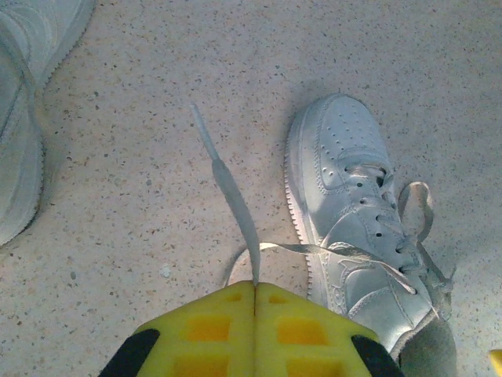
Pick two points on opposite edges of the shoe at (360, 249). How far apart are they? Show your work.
Physical size ≈ 19.3 cm
Endpoints: (297, 114), (404, 343)
Size in the image = √((404 - 297)² + (343 - 114)²) = 253 px
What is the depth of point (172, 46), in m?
0.28
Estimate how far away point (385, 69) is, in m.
0.35
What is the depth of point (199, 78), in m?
0.28
